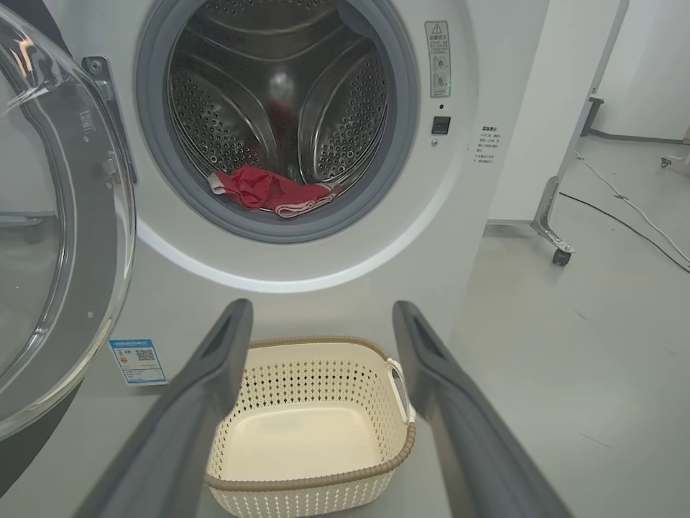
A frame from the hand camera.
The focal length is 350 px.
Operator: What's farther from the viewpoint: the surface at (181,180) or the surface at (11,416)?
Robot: the surface at (181,180)
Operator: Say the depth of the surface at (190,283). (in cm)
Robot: 47.9cm
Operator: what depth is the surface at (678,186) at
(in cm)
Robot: 195.5cm
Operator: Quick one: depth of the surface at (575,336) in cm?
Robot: 82.8cm
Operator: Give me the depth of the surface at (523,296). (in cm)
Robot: 95.2cm
